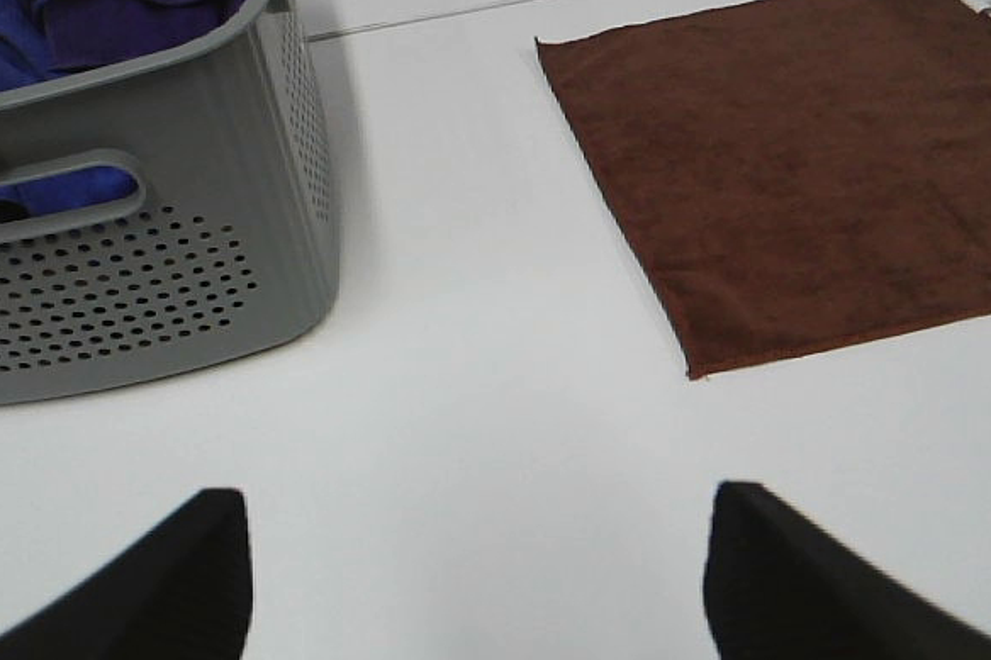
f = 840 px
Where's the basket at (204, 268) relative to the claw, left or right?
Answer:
left
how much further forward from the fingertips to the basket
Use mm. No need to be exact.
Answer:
295 mm
